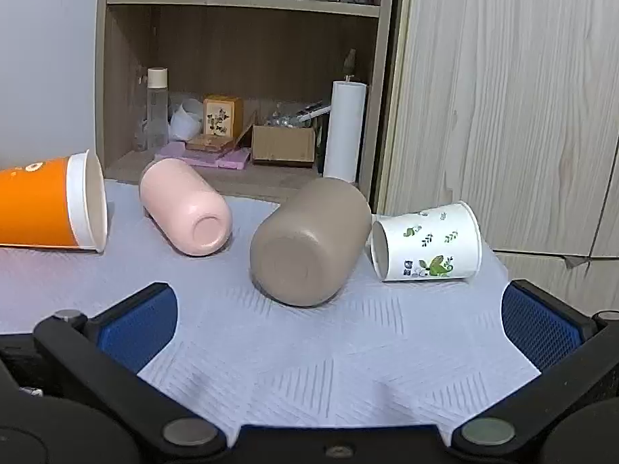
Q: Suppose a light puff of air blows the white leaf-print paper cup seen at (426, 252) slightly toward the camera's left. Do the white leaf-print paper cup seen at (426, 252) and the pink cup seen at (184, 214) end up closer together or further apart?
A: Closer together
Q: Suppose the picture is rotated 270 degrees clockwise. Is the pink cup seen at (184, 214) then in the bottom or top half?
A: Bottom
Q: If the orange paper cup seen at (28, 203) should be pushed away from the white leaf-print paper cup seen at (426, 252), do the fingers go on its right or left side in the camera image?
A: Right
